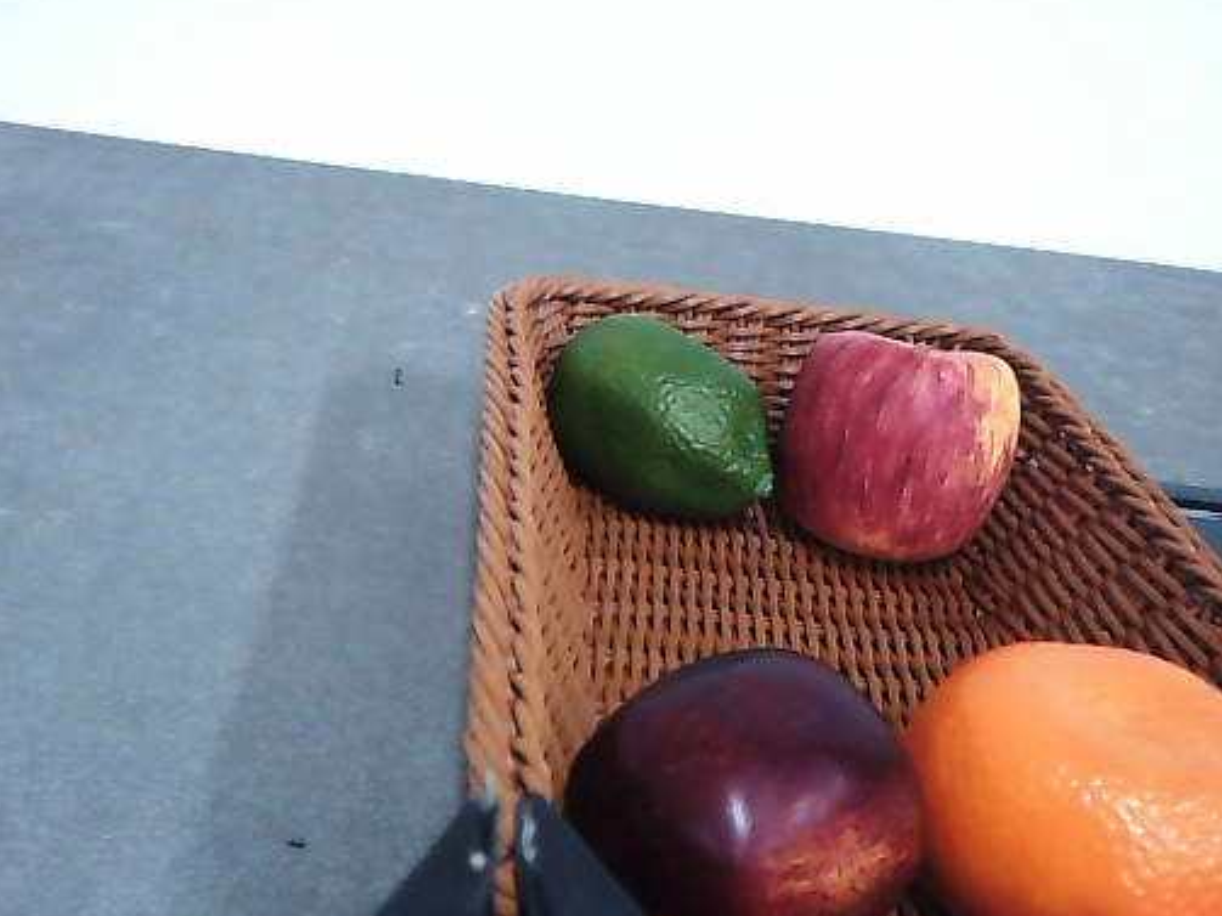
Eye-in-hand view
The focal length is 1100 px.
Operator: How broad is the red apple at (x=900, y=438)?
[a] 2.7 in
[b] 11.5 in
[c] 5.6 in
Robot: [a]
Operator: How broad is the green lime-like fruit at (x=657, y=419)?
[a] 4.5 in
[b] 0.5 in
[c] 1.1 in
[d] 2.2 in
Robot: [d]
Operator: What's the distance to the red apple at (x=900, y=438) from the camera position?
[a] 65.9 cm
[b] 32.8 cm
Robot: [b]
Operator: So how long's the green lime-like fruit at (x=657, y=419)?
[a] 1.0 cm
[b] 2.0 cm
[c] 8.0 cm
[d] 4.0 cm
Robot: [c]
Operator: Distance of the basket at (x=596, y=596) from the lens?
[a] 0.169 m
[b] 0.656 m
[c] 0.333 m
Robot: [c]
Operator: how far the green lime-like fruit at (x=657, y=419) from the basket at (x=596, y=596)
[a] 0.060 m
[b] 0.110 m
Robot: [a]
